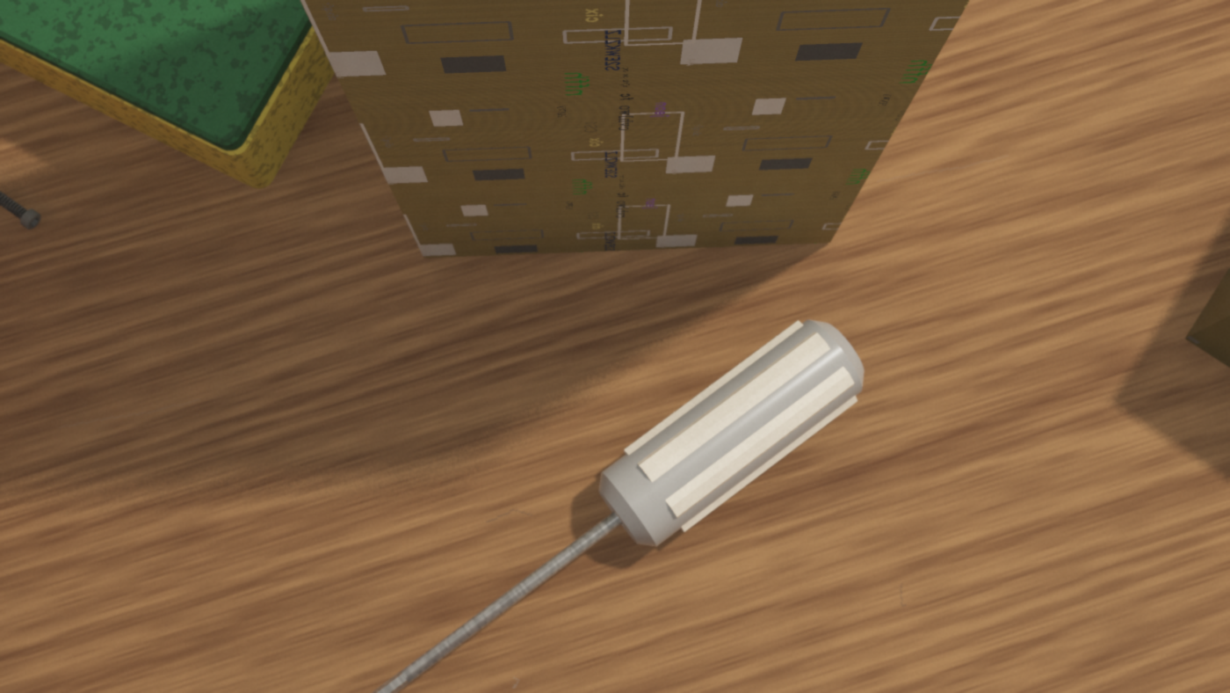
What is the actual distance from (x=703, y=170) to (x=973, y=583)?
0.120m

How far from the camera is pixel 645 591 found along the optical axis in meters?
0.336

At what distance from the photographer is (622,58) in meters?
0.233

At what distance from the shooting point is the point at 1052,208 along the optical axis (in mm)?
354

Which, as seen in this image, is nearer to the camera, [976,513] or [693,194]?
[693,194]

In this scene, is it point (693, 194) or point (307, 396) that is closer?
point (693, 194)

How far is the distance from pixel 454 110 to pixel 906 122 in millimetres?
145

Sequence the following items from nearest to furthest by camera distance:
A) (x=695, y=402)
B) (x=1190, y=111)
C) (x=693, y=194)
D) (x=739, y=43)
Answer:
(x=739, y=43) → (x=693, y=194) → (x=695, y=402) → (x=1190, y=111)

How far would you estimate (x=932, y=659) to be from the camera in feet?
1.093

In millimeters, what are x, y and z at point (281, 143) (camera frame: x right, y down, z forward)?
(-79, -48, 346)

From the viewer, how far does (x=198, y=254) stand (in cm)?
35.0

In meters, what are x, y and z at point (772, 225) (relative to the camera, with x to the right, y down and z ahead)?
(0.036, -0.028, 0.334)

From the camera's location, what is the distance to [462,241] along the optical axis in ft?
1.103

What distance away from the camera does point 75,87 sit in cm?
34.0

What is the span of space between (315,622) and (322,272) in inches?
3.24

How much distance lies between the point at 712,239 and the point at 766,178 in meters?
0.046

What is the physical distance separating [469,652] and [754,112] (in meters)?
0.145

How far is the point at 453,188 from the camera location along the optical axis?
0.297m

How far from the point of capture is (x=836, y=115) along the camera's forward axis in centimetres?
26.4

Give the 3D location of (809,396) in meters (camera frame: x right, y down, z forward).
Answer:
(0.043, 0.011, 0.323)

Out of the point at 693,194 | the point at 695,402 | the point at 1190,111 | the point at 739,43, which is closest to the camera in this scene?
the point at 739,43
